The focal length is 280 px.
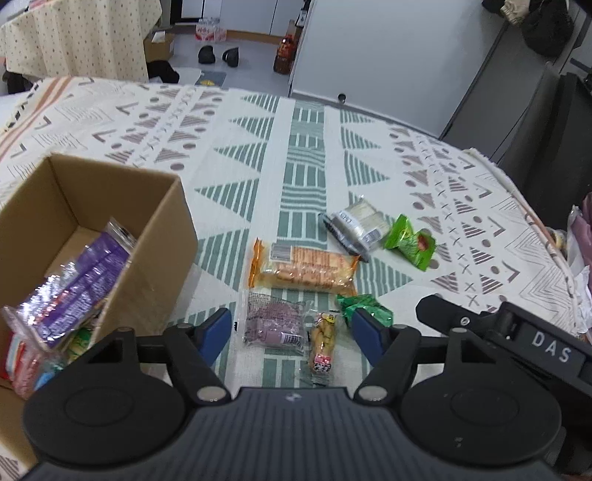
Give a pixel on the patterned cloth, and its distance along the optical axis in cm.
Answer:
[303,148], 38.7 cm

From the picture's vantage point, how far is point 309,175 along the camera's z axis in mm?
355

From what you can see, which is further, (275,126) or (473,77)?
(473,77)

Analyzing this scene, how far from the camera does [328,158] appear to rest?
0.383m

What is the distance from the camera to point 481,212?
38.4 centimetres

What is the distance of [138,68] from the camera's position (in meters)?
0.620

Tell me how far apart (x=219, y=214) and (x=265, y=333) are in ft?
0.469

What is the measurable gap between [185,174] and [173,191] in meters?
0.170

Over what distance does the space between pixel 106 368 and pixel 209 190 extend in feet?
0.888

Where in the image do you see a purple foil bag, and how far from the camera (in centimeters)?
(73, 289), 15.1 centimeters

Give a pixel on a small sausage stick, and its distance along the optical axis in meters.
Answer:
(322, 345), 0.209 meters

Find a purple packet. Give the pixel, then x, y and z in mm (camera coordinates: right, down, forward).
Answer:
[275, 323], at (-14, 61, 213)

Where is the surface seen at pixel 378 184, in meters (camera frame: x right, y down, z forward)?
(0.123, -0.088, 0.371)

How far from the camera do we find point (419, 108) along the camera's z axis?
51.64 inches

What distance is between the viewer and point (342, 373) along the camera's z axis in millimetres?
214

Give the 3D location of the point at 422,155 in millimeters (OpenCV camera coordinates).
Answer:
(236, -165, 441)

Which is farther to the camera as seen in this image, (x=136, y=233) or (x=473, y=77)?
(x=473, y=77)

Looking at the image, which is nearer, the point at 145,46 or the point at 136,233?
the point at 136,233

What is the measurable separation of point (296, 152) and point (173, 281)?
26.7 cm

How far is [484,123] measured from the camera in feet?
3.371

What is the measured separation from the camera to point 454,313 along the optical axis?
0.446 ft
